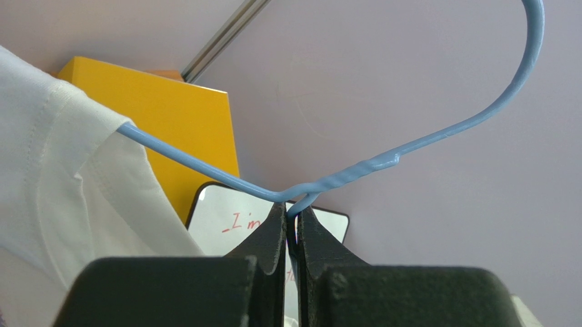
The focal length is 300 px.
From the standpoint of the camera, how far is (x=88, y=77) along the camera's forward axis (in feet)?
1.650

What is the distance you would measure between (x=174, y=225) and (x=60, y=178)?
0.060m

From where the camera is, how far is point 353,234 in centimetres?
73.7

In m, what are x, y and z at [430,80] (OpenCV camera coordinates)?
(0.259, -0.164, 0.561)

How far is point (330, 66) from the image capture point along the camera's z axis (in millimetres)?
646

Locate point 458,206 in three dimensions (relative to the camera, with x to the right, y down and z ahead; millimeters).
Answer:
(334, 82, 600)

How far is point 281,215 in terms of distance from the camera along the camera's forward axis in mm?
116

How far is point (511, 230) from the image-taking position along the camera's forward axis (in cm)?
56.6

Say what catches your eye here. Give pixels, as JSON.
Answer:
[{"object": "wire", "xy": [444, 133]}]

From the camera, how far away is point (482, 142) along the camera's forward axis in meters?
0.549

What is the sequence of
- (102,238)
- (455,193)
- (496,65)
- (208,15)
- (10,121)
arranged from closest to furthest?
(10,121)
(102,238)
(496,65)
(455,193)
(208,15)

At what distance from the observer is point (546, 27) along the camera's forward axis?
1.515ft

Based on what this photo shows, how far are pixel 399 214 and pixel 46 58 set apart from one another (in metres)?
0.754

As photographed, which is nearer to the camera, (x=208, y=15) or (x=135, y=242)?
(x=135, y=242)

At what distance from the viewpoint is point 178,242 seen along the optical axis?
0.170 metres

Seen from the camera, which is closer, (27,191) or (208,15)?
(27,191)

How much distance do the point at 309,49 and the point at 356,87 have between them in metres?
0.139

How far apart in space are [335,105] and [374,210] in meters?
0.260
